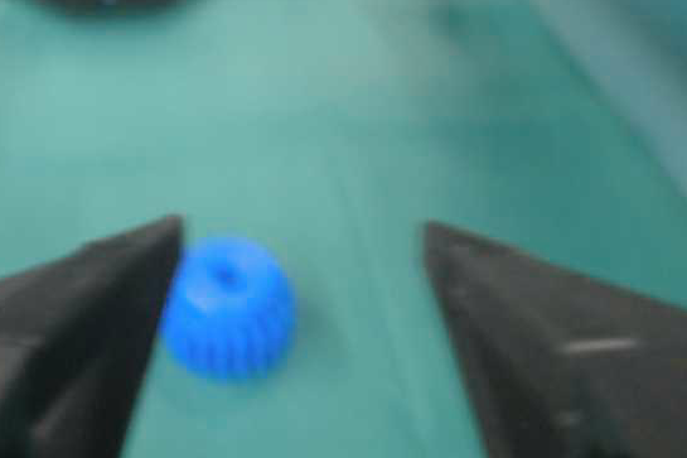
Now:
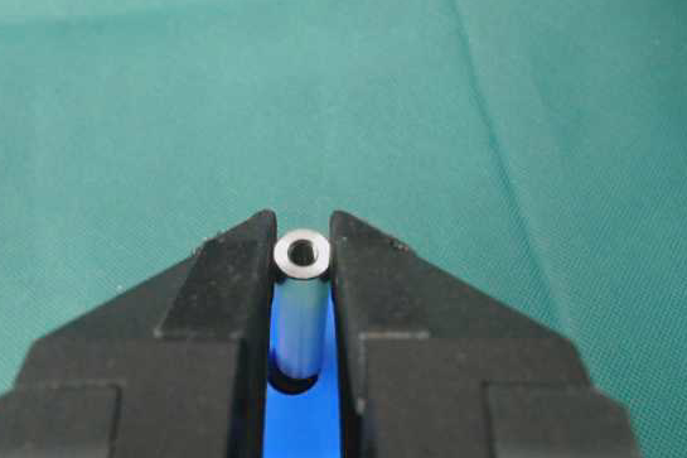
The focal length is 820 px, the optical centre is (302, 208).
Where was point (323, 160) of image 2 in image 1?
[252, 218]
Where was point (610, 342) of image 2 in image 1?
[409, 301]
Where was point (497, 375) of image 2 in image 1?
on the gripper
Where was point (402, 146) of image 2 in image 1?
[298, 212]
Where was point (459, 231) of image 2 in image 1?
[328, 251]
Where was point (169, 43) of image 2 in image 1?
[165, 161]
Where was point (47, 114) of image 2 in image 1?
[91, 193]
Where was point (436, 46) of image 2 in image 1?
[320, 166]
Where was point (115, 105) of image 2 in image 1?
[132, 189]
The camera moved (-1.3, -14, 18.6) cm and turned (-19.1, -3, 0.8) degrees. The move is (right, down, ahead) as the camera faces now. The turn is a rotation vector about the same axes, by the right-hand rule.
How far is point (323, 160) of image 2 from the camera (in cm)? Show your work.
In image 1: (252, 218)
Lens distortion: small
With the camera's turn undone = (252, 218) rotated by (19.1, 3, -0.8) degrees = (292, -64)
Disparity in y = -64 - 160 = -224 px
Pixels from centre = -64 - 208 = -272 px
Depth = (focal length * move down - pixels from centre * move ahead) / disparity = (820 * (-14) - (-272) * 18.6) / (-224) = (-11480 - (-5059.2)) / (-224) = -6420.8 / (-224) = 28.7 cm
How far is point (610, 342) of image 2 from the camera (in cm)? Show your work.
In image 1: (409, 301)
Lens distortion: small
With the camera's turn undone = (409, 301) rotated by (19.1, 3, -0.8) degrees = (455, 22)
Disparity in y = 22 - 342 = -320 px
Pixels from centre = 22 - 208 = -186 px
Depth = (focal length * move down - pixels from centre * move ahead) / disparity = (820 * (-14) - (-186) * 18.6) / (-320) = (-11480 - (-3459.6)) / (-320) = -8020.4 / (-320) = 25.1 cm
